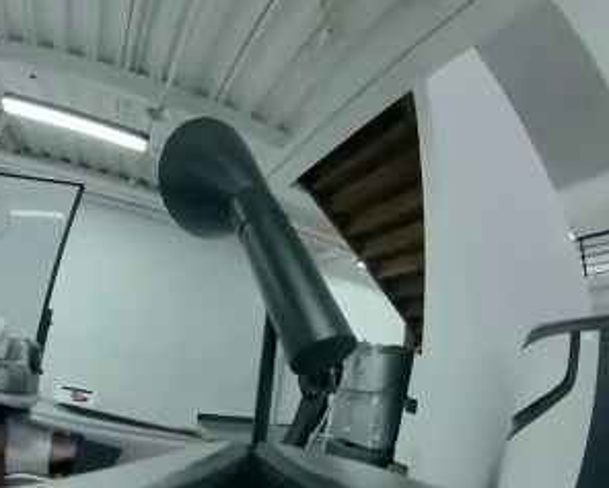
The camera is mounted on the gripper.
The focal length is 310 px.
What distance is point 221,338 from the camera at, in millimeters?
about 3547mm
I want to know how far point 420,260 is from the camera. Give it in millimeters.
about 2852mm
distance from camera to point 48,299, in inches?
about 39.3in
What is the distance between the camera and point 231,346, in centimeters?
about 358.9cm
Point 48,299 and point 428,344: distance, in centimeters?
about 157.5cm
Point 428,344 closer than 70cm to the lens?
no
